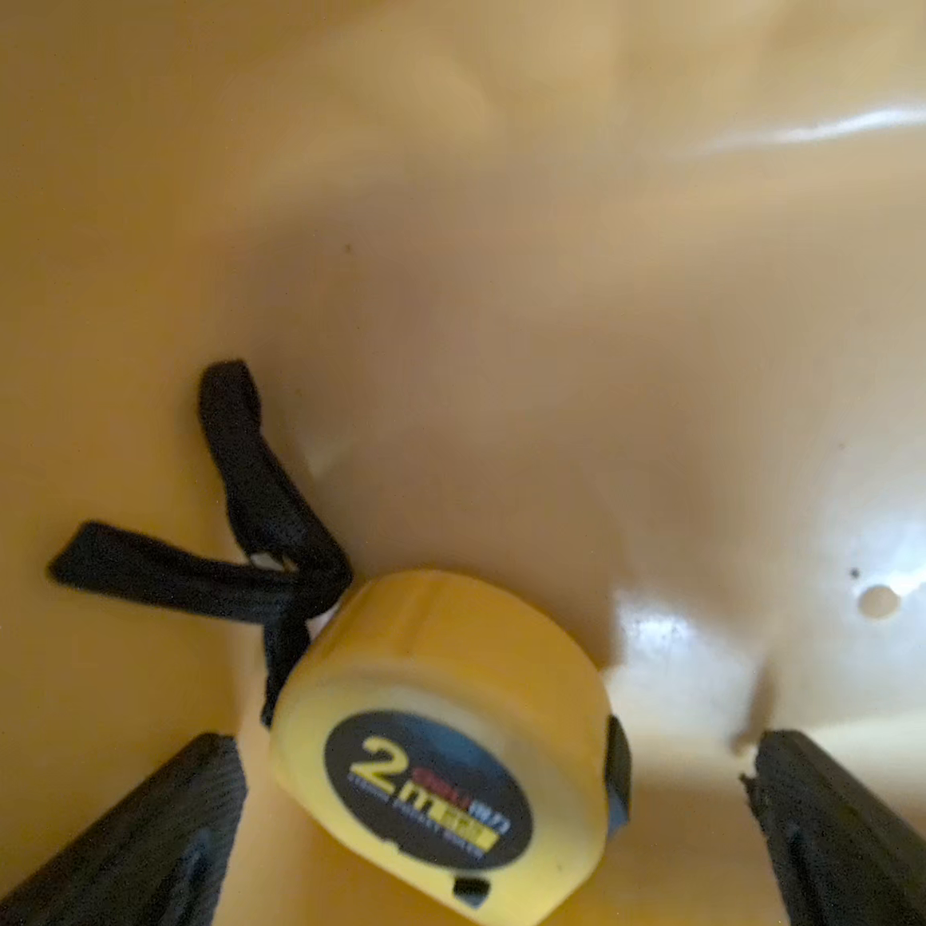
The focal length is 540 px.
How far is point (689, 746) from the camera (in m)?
0.108
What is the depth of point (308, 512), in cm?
10.0
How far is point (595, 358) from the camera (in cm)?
8.4
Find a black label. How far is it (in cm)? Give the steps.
Position in the image: (419, 783)
Endpoints: (335, 727), (521, 853)
Size in the image = √((521 − 335)² + (853 − 727)²) = 225 px
True size ≈ 3.8 cm
Distance = focal length × true size / size in the image = 540 × 3.8 / 225 = 9.1 cm
